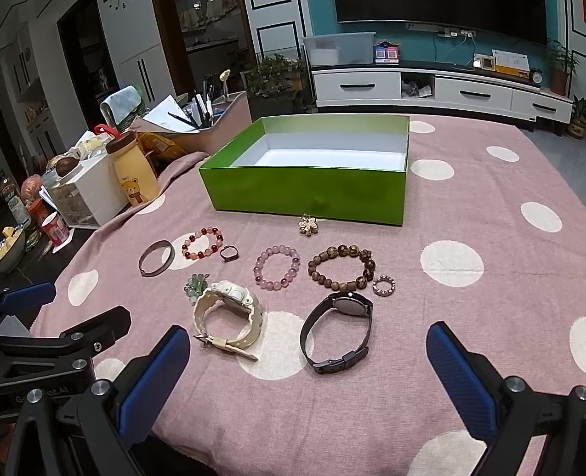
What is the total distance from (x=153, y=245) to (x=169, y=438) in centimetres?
27.0

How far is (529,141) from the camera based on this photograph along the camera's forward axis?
452mm

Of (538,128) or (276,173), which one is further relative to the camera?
(538,128)

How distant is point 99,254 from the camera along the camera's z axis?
15.73 inches

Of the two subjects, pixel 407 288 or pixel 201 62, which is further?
pixel 201 62

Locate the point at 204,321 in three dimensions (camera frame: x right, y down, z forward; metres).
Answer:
(-0.090, 0.083, 0.268)

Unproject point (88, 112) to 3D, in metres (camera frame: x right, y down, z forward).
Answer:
(-2.833, -1.718, 2.837)

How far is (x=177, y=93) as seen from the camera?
7.856ft

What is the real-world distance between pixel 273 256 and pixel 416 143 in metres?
0.365

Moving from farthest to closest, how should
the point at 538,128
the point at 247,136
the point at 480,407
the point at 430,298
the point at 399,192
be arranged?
1. the point at 538,128
2. the point at 247,136
3. the point at 399,192
4. the point at 430,298
5. the point at 480,407

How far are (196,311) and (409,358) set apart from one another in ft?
0.637

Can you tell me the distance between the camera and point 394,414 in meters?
0.169

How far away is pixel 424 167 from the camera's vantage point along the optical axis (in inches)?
16.26

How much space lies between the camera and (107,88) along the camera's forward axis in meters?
3.065

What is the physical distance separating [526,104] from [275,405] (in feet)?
7.456

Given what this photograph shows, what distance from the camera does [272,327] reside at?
0.251 m

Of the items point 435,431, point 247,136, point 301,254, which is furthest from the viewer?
point 247,136

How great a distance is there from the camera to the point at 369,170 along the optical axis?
0.286 meters

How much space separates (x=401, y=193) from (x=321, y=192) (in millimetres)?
94

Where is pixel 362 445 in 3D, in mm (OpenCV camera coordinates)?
(47, 147, 157)

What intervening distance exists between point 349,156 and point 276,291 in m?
0.294

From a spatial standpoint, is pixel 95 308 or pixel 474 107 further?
pixel 474 107

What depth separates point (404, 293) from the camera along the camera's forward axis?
250mm
